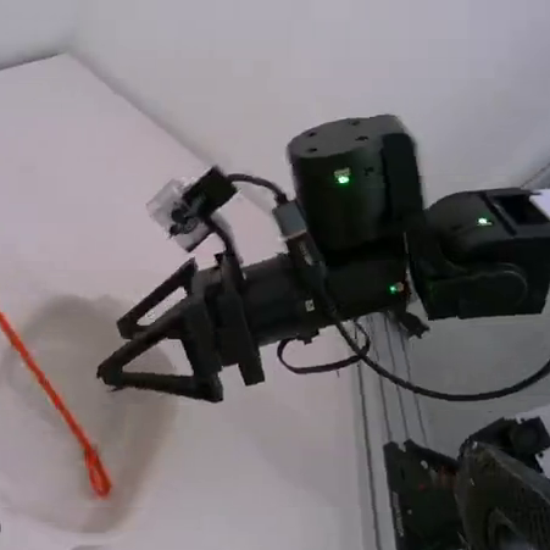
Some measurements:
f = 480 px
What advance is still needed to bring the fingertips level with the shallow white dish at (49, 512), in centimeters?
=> 15.6
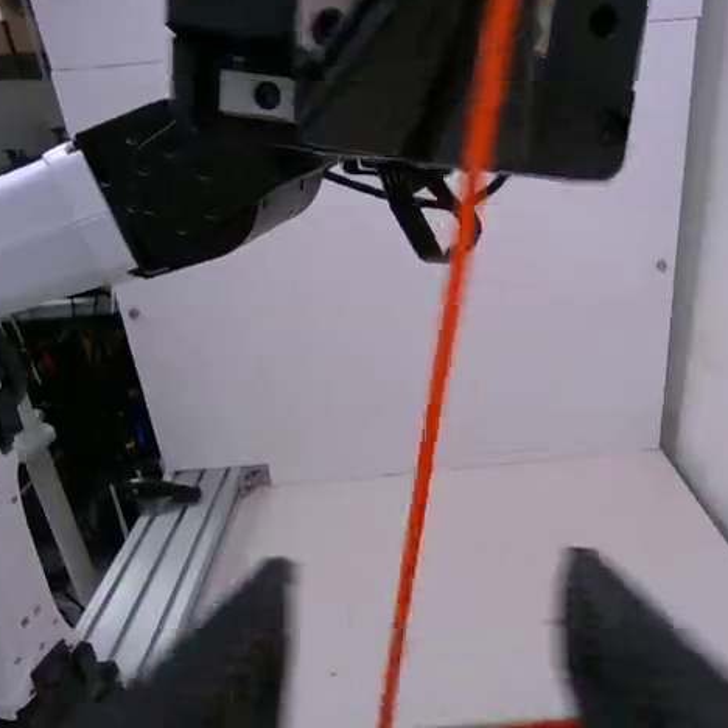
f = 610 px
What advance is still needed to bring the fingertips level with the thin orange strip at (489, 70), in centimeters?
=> 3.6
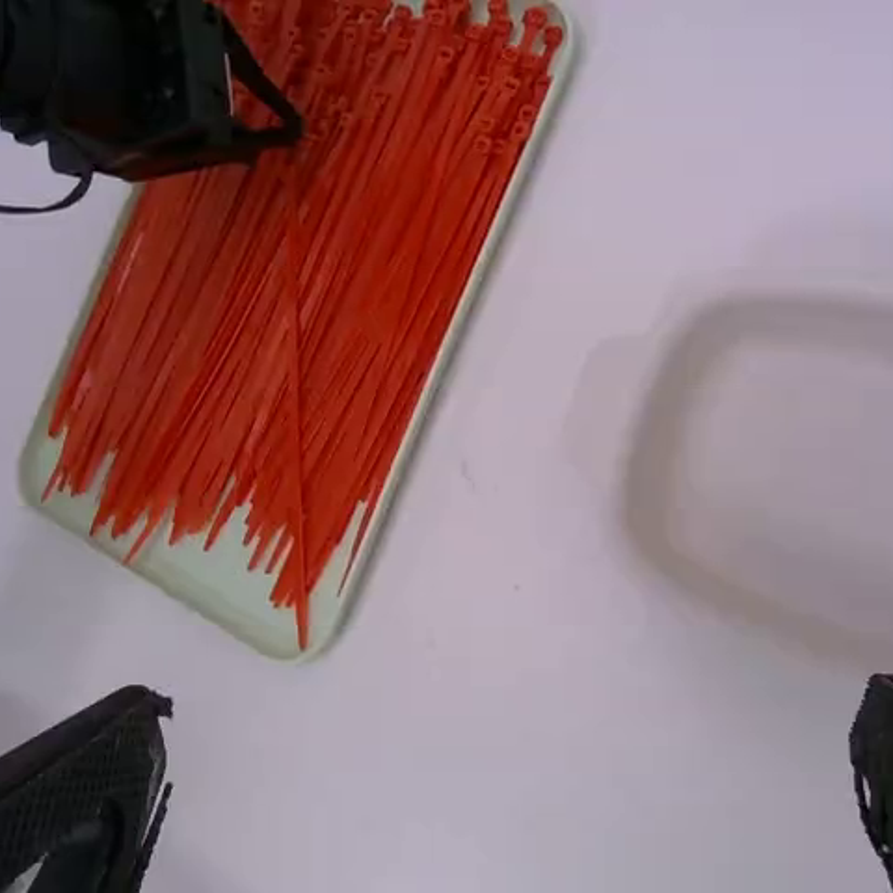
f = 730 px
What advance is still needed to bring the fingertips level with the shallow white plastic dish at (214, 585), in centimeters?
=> 26.3
